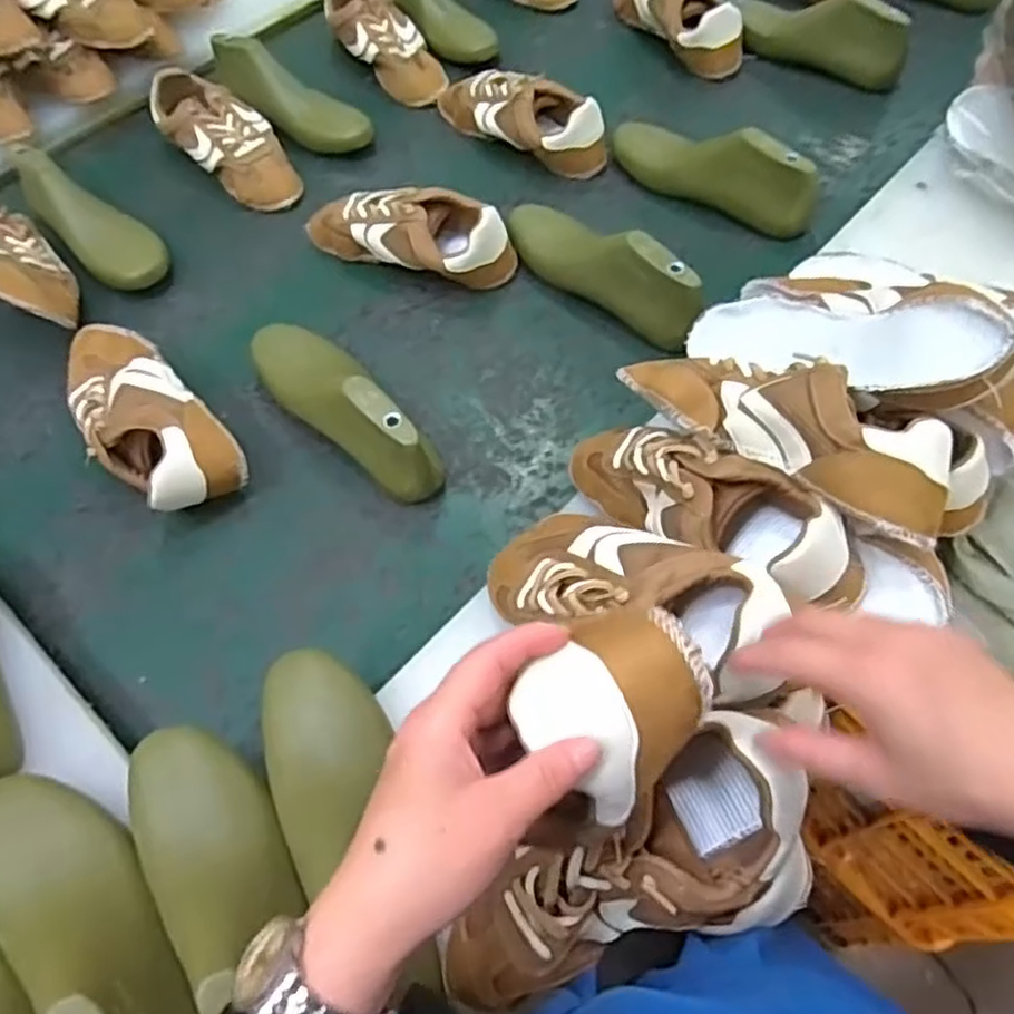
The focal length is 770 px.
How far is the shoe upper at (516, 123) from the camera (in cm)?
92.5
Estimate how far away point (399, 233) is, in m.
0.80
